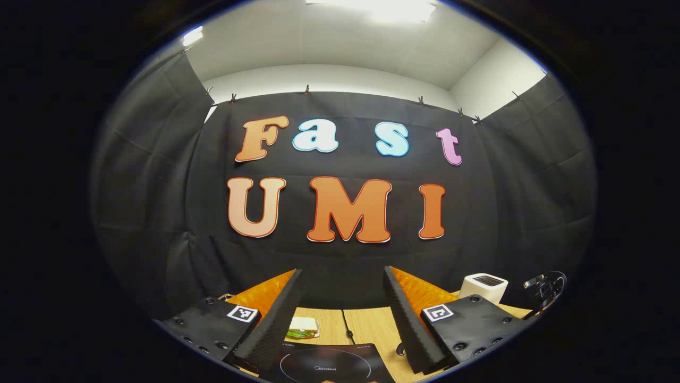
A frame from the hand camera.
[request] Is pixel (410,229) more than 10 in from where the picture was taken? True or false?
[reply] true
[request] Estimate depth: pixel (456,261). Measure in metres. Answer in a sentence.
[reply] Looking through the camera, pixel (456,261) is about 0.606 m away.
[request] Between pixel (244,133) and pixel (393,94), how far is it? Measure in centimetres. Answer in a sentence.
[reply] Between pixel (393,94) and pixel (244,133), the distance is 199.9 cm.
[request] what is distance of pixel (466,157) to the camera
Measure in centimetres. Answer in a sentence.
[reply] The depth of pixel (466,157) is 74.0 cm.
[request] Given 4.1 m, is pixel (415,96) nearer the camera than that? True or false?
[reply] true
